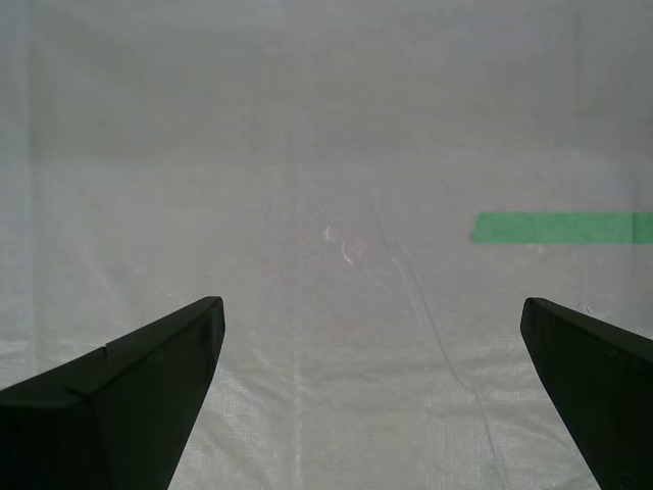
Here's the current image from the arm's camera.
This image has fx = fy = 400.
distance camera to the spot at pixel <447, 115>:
0.24 metres
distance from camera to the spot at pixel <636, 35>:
0.24 metres
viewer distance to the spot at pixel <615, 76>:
0.24 metres
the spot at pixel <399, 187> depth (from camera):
0.25 metres
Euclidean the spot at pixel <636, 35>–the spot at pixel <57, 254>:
0.39 metres
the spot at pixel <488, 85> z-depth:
0.24 metres
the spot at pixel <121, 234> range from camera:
0.26 metres
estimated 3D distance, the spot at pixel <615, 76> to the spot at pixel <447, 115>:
0.10 metres
